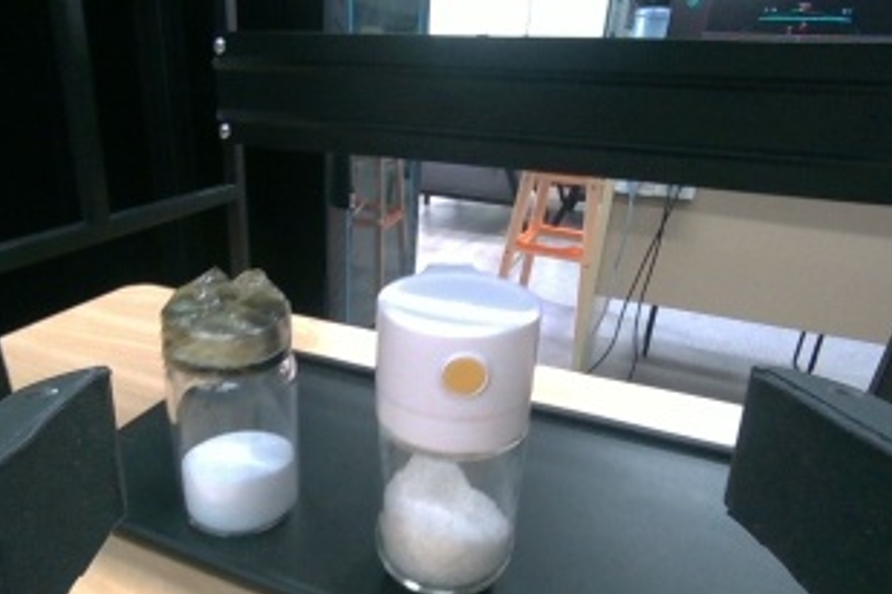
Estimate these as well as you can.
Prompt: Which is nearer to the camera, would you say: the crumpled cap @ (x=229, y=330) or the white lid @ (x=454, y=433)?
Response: white lid

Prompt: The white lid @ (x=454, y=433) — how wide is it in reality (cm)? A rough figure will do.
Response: 5

